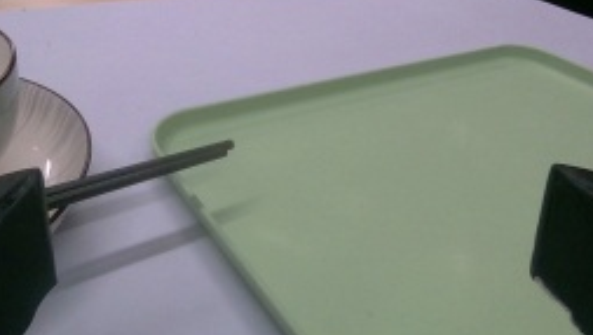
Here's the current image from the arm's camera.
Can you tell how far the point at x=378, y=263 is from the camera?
0.237 meters, roughly.
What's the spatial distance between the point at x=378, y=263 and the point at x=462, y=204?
0.074 meters
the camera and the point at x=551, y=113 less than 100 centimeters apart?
Yes
